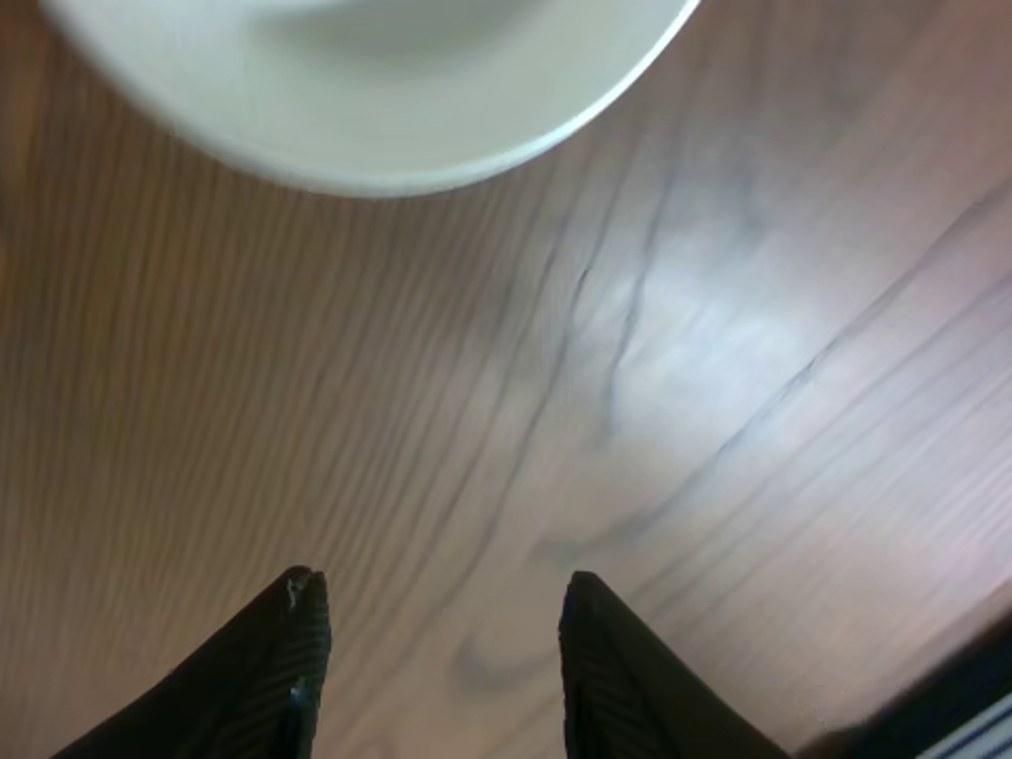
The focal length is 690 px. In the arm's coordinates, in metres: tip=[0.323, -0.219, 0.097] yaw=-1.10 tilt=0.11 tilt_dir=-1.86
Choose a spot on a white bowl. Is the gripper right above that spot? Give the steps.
White bowl: at (370, 98)
Going straight down, the gripper lands at: (406, 312)
Gap right in the picture ≈ -0.007 m
Gap up in the picture ≈ 0.056 m
Picture right, in the arm's axes = (cos(yaw), sin(yaw)) = (cos(-1.10), sin(-1.10)) = (0.454, -0.891)
Picture up, in the arm's axes = (-sin(yaw), cos(yaw)) = (0.891, 0.454)
Move = gap right × picture right + gap up × picture up = -0.007 × (0.454, -0.891) + 0.056 × (0.891, 0.454) = (0.047, 0.032) m
New position = tip + move = (0.323, -0.219) + (0.047, 0.032) = (0.370, -0.187) m
Length of the move = √(0.047² + 0.032²) = 0.057 m
Lined up (within 0.02 m)? 0.057 ≥ 0.02, so no
